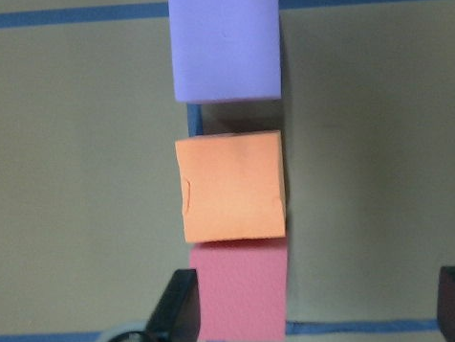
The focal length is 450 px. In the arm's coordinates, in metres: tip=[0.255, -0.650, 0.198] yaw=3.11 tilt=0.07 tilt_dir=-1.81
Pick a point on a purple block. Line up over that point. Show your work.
Purple block: pixel (225, 26)
Where the gripper would land: (304, 196)
Error right in the picture ≈ -0.044 m
Error up in the picture ≈ 0.108 m
Picture right, in the arm's axes = (cos(yaw), sin(yaw)) = (cos(3.11), sin(3.11)) = (-1.000, 0.032)
Picture up, in the arm's axes = (-sin(yaw), cos(yaw)) = (-0.032, -1.000)
Move = error right × picture right + error up × picture up = -0.044 × (-1.000, 0.032) + 0.108 × (-0.032, -1.000) = (0.041, -0.109) m
New position = tip + move = (0.255, -0.650) + (0.041, -0.109) = (0.296, -0.759) m
Length of the move = √(0.041² + (-0.109)²) = 0.116 m
Lined up already (within 0.02 m)? 0.116 ≥ 0.02, so no
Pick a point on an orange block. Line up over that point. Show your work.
Orange block: pixel (231, 172)
Where the gripper would land: (304, 196)
Error right in the picture ≈ -0.044 m
Error up in the picture ≈ 0.027 m
Picture right, in the arm's axes = (cos(yaw), sin(yaw)) = (cos(3.11), sin(3.11)) = (-1.000, 0.032)
Picture up, in the arm's axes = (-sin(yaw), cos(yaw)) = (-0.032, -1.000)
Move = error right × picture right + error up × picture up = -0.044 × (-1.000, 0.032) + 0.027 × (-0.032, -1.000) = (0.043, -0.028) m
New position = tip + move = (0.255, -0.650) + (0.043, -0.028) = (0.298, -0.678) m
Length of the move = √(0.043² + (-0.028)²) = 0.051 m
Lined up already (within 0.02 m)? 0.051 ≥ 0.02, so no
